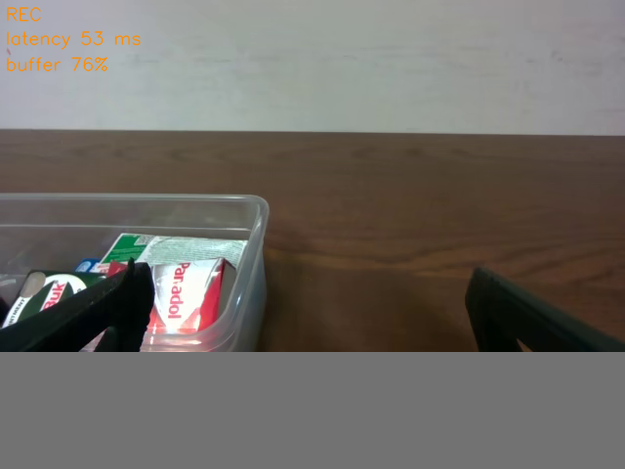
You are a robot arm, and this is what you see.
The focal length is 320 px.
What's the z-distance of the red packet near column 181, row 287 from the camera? 20.1 cm or so.
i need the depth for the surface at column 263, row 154 I'd say 55.1 cm.
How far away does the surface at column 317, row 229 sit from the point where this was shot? I'd say 37.3 cm.
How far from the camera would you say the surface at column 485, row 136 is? I'd say 57.1 cm.
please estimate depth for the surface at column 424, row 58 Roughly 52.4 cm.
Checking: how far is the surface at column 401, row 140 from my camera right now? About 57.5 cm from the camera.
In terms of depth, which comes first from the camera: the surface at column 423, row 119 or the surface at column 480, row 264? The surface at column 480, row 264.
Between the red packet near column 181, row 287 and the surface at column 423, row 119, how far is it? About 50.6 cm, straight-line.
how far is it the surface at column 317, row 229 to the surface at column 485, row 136 Close to 39.2 cm.
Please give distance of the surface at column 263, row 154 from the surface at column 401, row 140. I'd say 25.1 cm.
